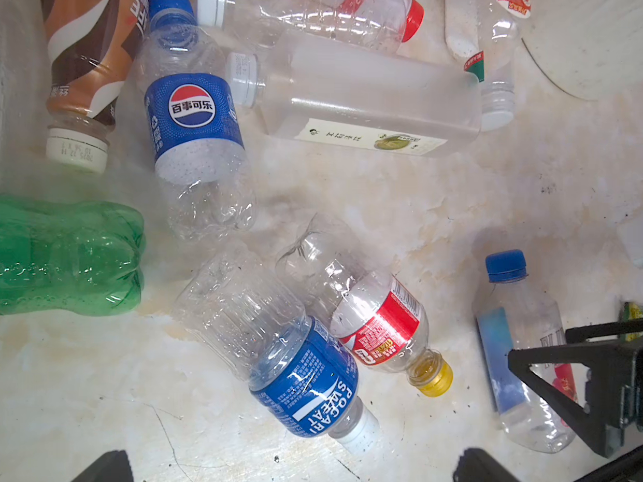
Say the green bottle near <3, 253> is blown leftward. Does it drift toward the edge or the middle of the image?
the edge

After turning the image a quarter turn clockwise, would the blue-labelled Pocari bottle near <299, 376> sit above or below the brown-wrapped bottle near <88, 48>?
below

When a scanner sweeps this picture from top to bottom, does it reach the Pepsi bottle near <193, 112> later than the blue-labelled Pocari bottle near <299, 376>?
no

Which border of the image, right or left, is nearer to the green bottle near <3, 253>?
left

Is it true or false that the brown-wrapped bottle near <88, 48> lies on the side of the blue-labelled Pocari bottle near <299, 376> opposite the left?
false

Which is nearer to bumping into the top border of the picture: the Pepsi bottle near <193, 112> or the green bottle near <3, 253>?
the Pepsi bottle

